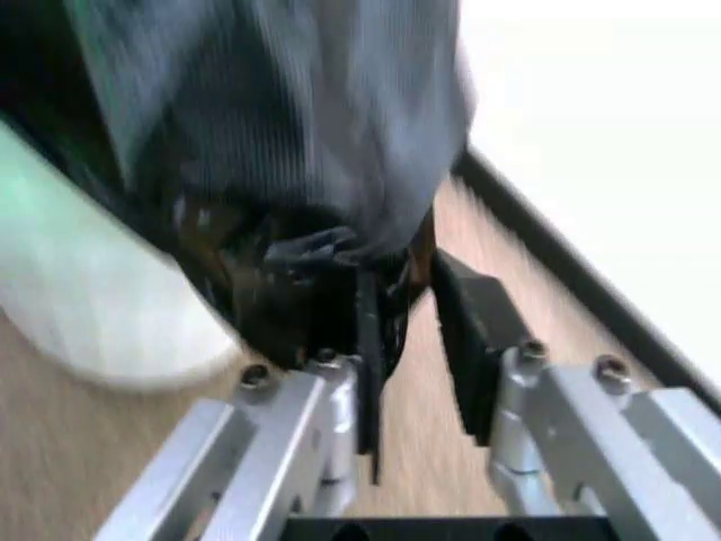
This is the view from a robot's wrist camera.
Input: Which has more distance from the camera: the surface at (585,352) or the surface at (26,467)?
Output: surface at (585,352)
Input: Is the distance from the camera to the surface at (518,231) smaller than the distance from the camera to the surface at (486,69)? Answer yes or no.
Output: no
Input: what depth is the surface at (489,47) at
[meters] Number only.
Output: 0.481
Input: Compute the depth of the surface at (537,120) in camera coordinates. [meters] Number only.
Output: 0.498
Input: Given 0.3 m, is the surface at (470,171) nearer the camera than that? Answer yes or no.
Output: no
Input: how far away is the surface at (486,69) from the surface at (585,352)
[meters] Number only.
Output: 0.340
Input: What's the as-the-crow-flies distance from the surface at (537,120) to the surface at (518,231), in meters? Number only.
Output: 0.131
